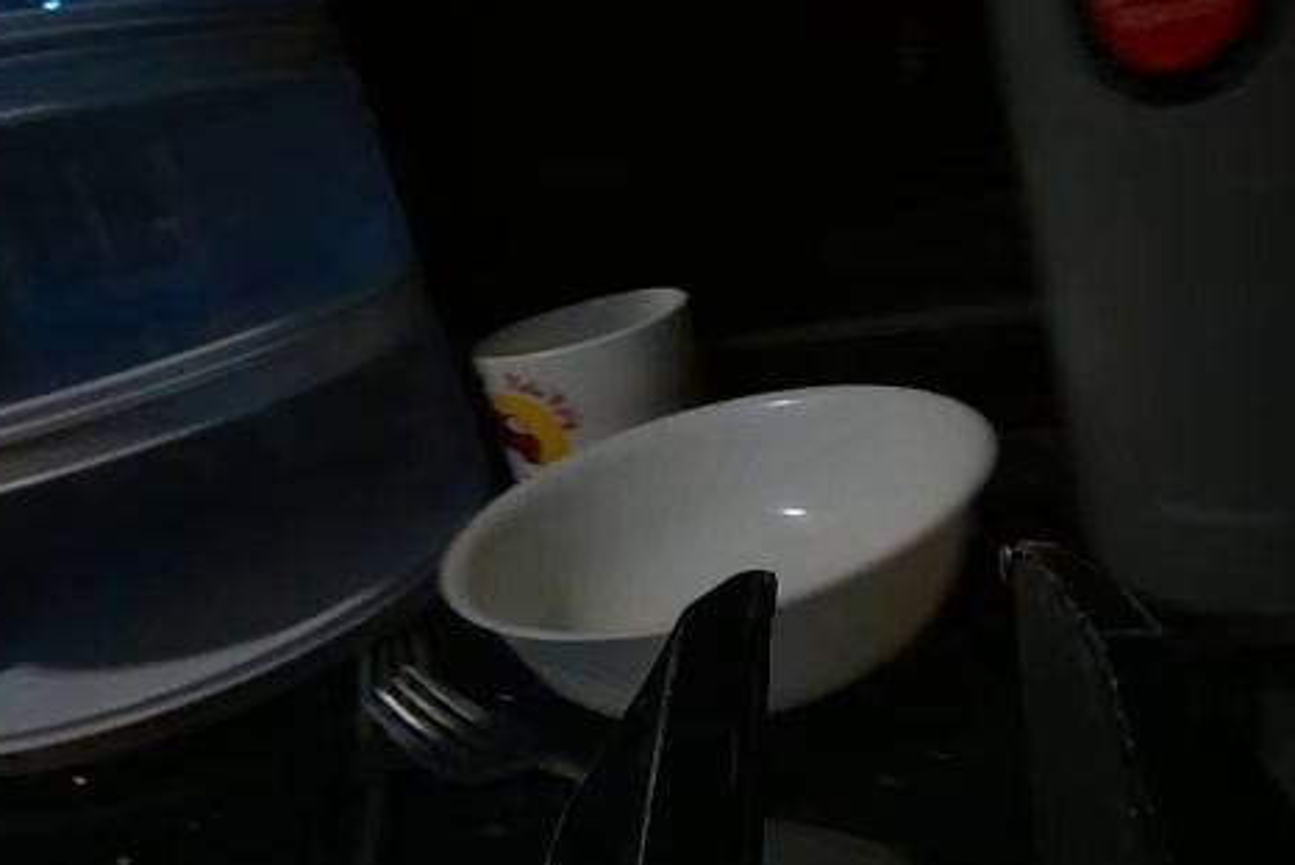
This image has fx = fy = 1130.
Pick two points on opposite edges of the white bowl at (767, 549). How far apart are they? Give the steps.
Real size ≈ 14.4 cm
Opposite edges: (448, 555), (959, 546)
Apparent size = √((959 - 448)² + (555 - 546)²) = 511 px
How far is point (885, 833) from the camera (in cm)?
24.3
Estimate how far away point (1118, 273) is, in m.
0.278
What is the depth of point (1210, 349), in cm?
27.1
